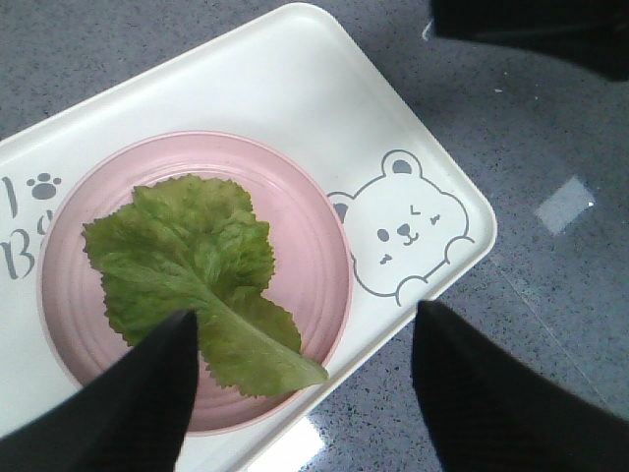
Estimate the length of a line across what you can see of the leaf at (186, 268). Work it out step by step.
Actual span ≈ 14.1 cm
Opposite edges: (154, 186), (232, 385)
Apparent span = √((232 - 154)² + (385 - 186)²) = 214 px
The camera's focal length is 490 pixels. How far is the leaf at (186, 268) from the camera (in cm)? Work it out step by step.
Distance = focal length × actual span / apparent span = 490 × 14.1 / 214 = 32.3 cm
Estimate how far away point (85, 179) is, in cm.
31.8
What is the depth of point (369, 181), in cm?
39.3
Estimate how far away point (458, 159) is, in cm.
42.3
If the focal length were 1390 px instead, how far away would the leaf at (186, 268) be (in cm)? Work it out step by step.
Distance = focal length × actual span / apparent span = 1390 × 14.1 / 214 = 91.6 cm
